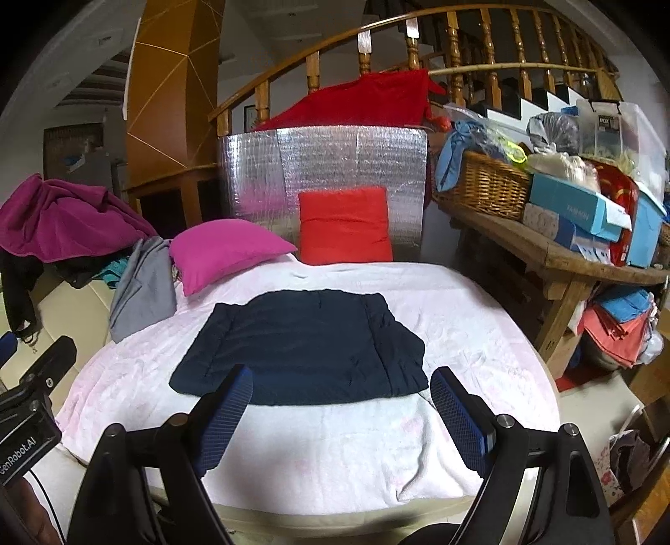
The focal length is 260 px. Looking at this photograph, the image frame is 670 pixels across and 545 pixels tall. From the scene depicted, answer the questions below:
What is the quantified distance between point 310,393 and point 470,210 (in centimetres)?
84.6

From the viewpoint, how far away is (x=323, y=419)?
0.428 m

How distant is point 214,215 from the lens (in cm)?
117.4

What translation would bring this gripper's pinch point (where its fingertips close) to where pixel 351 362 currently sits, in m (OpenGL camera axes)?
(0.024, -0.093, -0.343)

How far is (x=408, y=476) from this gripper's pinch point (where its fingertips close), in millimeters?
344

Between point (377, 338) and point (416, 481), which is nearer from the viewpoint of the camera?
point (416, 481)

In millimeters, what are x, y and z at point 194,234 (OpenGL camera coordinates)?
(-515, 213, -806)

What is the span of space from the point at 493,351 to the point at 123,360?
1007 millimetres

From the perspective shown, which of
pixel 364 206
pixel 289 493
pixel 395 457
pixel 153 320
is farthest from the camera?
pixel 364 206

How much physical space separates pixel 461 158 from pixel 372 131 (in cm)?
48.9

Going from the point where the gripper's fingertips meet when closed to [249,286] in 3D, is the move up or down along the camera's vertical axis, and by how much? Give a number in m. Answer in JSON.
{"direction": "up", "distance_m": 0.062}

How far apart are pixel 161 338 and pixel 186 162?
788 millimetres

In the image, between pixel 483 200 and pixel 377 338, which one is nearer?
pixel 377 338

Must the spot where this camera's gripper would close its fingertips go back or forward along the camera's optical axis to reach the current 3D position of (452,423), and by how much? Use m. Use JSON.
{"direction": "back", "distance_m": 0.043}

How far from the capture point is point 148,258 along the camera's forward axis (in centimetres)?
77.7

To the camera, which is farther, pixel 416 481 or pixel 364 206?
pixel 364 206

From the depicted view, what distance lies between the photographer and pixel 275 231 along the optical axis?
1295 millimetres

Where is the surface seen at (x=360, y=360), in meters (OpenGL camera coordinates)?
(0.041, -0.126, -0.476)

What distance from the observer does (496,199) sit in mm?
764

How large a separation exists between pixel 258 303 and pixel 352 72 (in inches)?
167.95

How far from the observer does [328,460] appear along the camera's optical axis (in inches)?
14.19

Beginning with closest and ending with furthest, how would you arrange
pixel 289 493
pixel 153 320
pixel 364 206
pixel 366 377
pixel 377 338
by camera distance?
pixel 289 493 < pixel 366 377 < pixel 377 338 < pixel 153 320 < pixel 364 206

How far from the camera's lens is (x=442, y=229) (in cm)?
130.0

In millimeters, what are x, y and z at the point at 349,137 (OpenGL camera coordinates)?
(54, 737, -1060)

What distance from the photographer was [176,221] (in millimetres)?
1023

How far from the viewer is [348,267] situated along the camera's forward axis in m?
1.013

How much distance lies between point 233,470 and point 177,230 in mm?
1108
